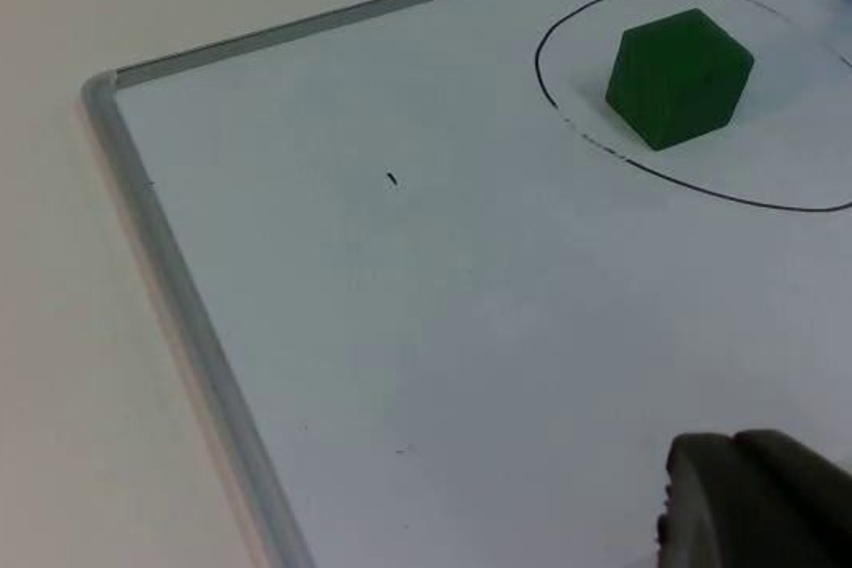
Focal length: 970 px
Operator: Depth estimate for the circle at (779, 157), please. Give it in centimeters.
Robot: About 53.5 centimeters.
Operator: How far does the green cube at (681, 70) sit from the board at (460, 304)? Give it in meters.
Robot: 0.170 meters or so.
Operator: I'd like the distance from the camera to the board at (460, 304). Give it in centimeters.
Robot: Roughly 46.8 centimeters from the viewpoint.
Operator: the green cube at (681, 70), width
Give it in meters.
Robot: That'd be about 0.077 meters.
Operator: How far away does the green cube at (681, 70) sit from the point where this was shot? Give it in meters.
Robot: Approximately 0.503 meters.
